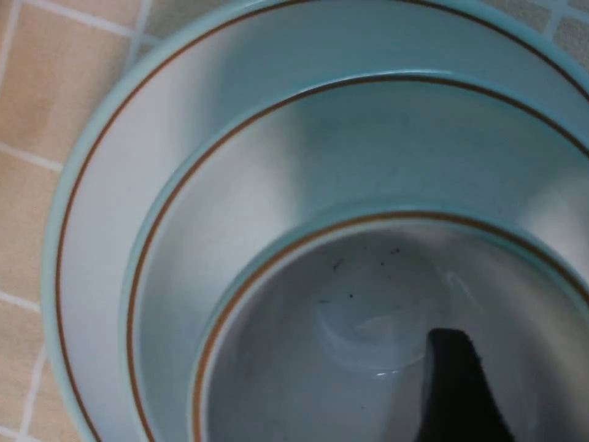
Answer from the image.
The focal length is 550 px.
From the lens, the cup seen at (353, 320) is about 16.2 centimeters away.
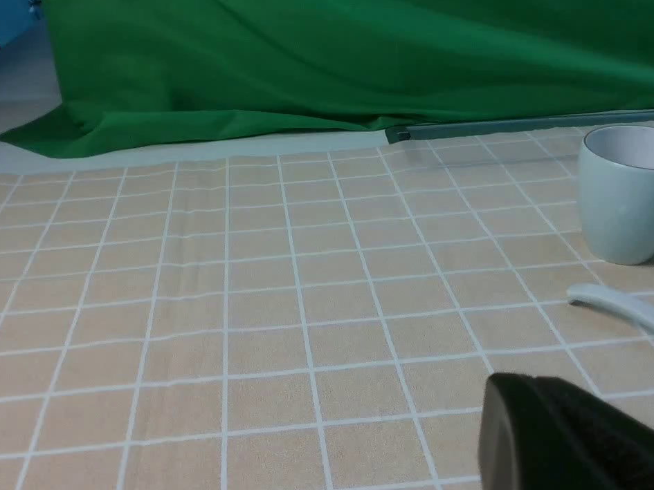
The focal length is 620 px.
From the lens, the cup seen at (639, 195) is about 38.3 centimeters away.
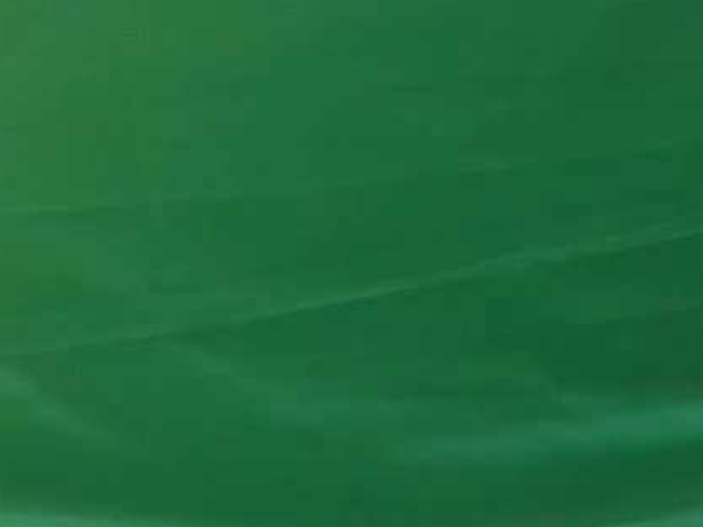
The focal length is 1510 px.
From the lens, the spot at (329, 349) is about 71.4 centimeters away.
